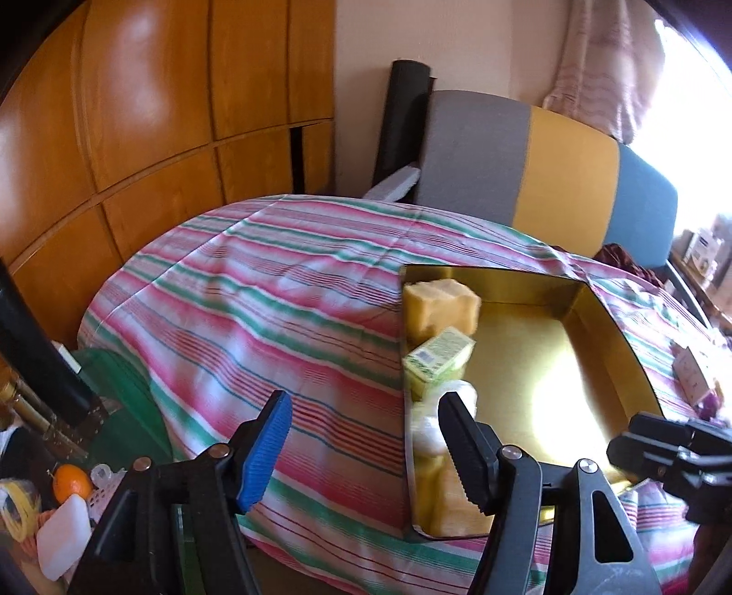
Q: is there a green box here
Return JSON.
A: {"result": true}
Q: Quick one: depth of the gold tray near 600,321? Use m. Return JSON.
A: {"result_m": 0.269}
Q: Compute the depth of pixel 192,378 in camera coordinates. Use m. Return JSON.
A: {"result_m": 0.241}
Q: Point to a yellow sponge. Return JSON.
A: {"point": [439, 305]}
Q: Tell me if pixel 462,500 is nearer to the camera than 0.08 m. Return JSON.
A: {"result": false}
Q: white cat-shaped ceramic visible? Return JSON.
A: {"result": false}
